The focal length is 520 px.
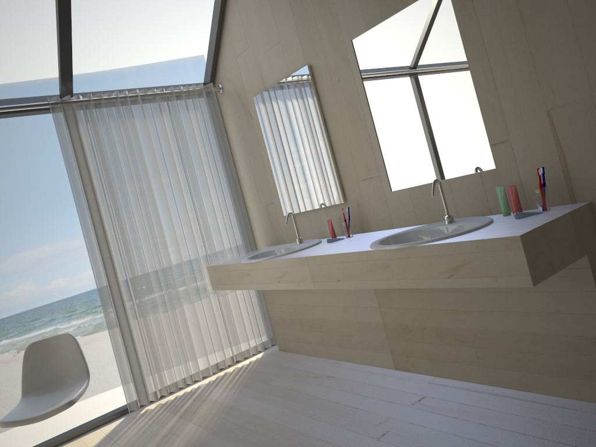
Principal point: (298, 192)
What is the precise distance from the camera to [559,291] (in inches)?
80.9

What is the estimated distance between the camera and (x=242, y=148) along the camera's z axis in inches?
156

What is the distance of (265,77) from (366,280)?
1.78m

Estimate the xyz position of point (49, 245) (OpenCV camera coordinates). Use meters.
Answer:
(-6.00, 1.29, 12.43)

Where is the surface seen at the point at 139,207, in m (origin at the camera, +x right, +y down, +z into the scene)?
(-1.07, 0.10, 3.50)

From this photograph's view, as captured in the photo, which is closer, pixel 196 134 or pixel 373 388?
pixel 373 388

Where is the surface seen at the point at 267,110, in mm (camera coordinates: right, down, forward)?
(-211, -568, 3558)

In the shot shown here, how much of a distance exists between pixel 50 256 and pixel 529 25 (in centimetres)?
1263

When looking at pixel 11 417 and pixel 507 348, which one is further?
pixel 11 417

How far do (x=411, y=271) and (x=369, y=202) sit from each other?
3.00ft

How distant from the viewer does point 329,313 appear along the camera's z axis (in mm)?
3286

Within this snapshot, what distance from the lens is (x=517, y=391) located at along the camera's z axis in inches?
90.2

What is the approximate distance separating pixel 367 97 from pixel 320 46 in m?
0.46

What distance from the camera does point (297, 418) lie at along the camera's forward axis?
2606mm

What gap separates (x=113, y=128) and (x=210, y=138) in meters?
0.73

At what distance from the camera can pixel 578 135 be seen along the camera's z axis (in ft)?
6.58

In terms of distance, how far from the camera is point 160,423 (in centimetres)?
304

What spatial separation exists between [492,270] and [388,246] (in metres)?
0.47

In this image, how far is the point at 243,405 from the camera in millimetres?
2977

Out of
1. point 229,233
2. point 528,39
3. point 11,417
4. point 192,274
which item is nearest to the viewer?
point 528,39

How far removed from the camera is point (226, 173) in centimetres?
391

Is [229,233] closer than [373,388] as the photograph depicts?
No

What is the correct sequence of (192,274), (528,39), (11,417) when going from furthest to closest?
(192,274), (11,417), (528,39)
